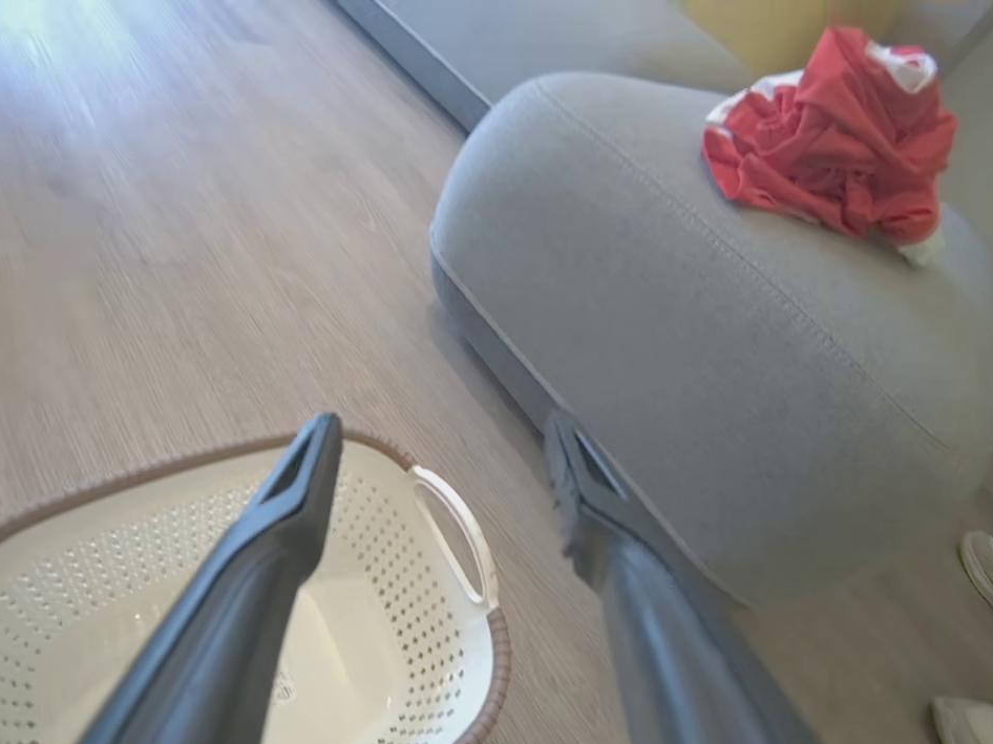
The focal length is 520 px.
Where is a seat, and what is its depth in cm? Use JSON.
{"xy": [738, 345], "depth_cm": 41.7}
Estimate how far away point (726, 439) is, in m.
0.435
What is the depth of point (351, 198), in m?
0.832
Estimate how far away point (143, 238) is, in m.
0.625
